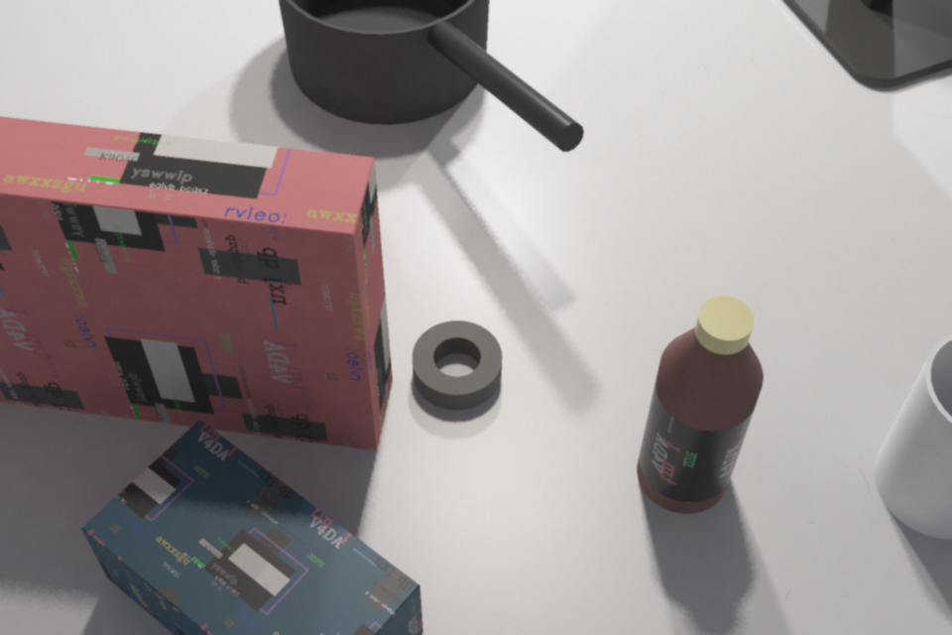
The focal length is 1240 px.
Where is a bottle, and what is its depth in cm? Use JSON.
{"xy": [700, 409], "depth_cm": 69.2}
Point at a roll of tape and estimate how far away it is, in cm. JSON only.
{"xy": [457, 386], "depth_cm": 81.9}
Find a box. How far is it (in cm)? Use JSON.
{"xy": [243, 552], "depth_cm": 69.4}
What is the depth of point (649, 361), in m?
0.855
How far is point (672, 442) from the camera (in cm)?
72.8
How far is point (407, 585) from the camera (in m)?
0.683
